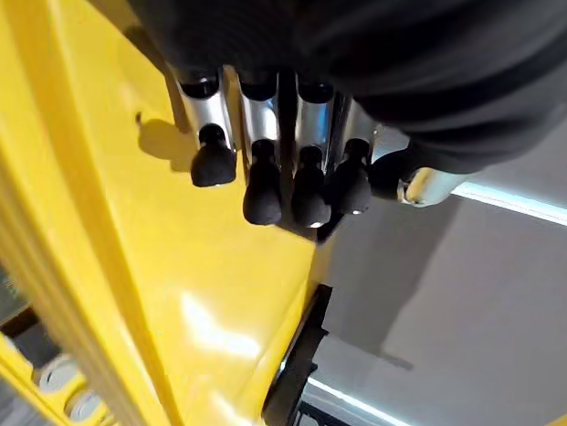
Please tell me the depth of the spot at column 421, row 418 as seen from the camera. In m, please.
Somewhere near 1.282 m.

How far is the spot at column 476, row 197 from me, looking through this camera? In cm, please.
75.3 cm.

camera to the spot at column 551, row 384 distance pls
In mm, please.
It's about 916 mm away.

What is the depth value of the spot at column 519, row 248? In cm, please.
The depth is 76.6 cm.

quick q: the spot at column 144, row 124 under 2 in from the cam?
no

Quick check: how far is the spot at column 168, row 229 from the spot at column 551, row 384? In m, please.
Around 1.378 m.

